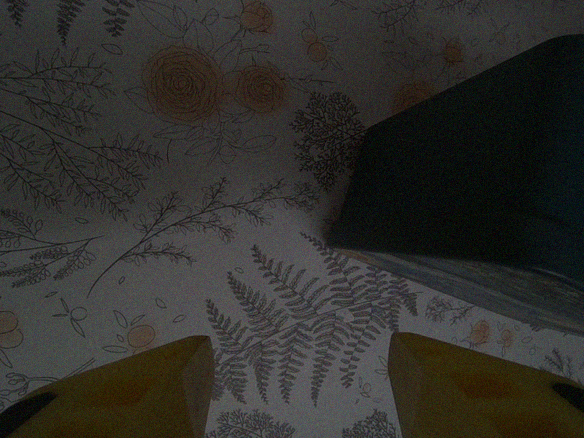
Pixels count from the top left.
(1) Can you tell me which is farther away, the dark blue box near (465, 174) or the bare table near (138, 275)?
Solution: the bare table
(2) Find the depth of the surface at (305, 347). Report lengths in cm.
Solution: 20.6 cm
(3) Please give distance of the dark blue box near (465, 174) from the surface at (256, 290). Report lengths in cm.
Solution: 12.2 cm
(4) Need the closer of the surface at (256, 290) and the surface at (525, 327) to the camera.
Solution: the surface at (256, 290)
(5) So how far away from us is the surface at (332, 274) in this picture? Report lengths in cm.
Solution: 21.2 cm
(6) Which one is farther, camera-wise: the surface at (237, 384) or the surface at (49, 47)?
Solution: the surface at (237, 384)
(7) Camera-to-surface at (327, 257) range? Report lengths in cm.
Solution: 21.1 cm
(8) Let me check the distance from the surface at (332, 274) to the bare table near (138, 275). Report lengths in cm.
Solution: 10.7 cm
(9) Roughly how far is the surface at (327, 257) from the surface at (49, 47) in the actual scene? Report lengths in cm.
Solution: 17.4 cm
